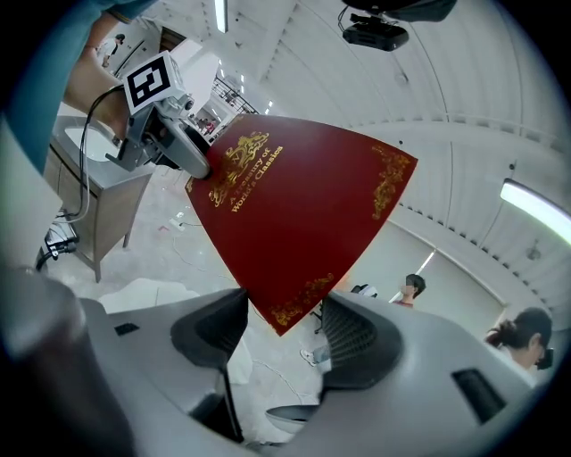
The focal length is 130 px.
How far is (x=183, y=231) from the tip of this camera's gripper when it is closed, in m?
1.86

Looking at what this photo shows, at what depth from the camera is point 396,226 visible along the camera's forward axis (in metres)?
2.46

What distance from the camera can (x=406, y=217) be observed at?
2225mm

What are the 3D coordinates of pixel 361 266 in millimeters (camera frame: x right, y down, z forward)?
(1609, 842, 2643)

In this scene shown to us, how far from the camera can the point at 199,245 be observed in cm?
151.3

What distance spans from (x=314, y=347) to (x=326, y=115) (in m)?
3.73

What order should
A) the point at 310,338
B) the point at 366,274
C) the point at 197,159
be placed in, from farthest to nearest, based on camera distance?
the point at 366,274 → the point at 310,338 → the point at 197,159

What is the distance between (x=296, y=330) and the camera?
1.59 metres

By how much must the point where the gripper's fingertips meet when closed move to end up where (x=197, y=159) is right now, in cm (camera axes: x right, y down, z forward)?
(-11.5, -14.6, 4.6)

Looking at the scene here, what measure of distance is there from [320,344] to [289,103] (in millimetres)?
4498

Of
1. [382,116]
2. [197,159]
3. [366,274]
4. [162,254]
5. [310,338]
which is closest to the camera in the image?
[197,159]

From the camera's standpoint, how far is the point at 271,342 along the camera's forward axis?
46.38 inches

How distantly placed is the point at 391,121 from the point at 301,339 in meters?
3.01

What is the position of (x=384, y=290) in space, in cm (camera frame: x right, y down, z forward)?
(181.2, 117.1, 205.1)

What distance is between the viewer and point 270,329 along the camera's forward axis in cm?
132.3

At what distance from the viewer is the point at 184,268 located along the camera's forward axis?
111.8 centimetres

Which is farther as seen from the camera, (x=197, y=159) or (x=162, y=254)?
(x=162, y=254)

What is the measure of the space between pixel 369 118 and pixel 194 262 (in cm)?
283.3

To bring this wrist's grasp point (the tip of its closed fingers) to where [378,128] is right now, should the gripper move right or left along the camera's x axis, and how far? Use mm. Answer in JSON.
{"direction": "right", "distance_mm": 1198}

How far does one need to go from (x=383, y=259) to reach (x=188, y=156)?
10.321ft

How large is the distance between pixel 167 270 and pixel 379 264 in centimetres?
330.9

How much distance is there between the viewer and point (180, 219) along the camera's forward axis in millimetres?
1553

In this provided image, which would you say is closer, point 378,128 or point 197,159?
point 197,159

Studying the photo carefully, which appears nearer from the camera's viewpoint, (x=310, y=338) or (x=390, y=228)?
(x=310, y=338)

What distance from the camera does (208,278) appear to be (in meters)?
1.27

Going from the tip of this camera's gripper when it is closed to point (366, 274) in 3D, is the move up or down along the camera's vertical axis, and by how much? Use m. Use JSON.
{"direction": "down", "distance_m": 0.920}

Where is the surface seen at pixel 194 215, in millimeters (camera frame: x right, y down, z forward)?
(-1445, -185, 1847)
